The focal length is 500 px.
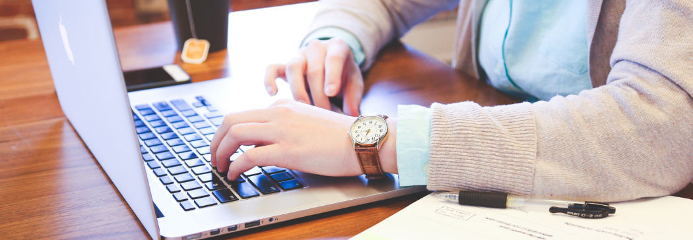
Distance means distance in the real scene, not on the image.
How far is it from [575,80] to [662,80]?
23 centimetres

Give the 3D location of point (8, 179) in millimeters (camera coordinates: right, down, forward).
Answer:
(-411, 72, 606)

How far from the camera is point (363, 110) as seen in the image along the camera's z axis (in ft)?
2.55

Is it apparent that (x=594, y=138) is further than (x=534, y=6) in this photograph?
No

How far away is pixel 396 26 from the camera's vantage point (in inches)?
43.3

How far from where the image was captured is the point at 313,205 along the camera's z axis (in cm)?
50

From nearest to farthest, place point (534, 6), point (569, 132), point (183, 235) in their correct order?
point (183, 235) < point (569, 132) < point (534, 6)

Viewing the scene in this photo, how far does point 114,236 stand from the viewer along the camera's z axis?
48 cm

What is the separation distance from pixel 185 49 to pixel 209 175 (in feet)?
1.86

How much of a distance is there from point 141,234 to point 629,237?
0.45m

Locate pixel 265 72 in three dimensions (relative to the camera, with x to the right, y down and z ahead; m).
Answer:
(-0.13, -0.08, 0.82)

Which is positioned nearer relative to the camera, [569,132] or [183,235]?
[183,235]

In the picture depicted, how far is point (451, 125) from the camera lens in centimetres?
54

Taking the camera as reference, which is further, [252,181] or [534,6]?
[534,6]

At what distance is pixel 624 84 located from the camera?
0.56 meters

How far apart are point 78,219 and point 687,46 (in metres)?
0.65

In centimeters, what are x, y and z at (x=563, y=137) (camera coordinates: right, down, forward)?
(23, 2, 53)

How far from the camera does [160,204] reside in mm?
498

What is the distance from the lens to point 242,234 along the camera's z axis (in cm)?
48

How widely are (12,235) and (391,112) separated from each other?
0.50 meters

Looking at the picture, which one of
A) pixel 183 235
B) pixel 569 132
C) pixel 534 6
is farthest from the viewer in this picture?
pixel 534 6

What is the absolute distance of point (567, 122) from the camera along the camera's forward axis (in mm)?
542

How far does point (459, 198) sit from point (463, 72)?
50 centimetres
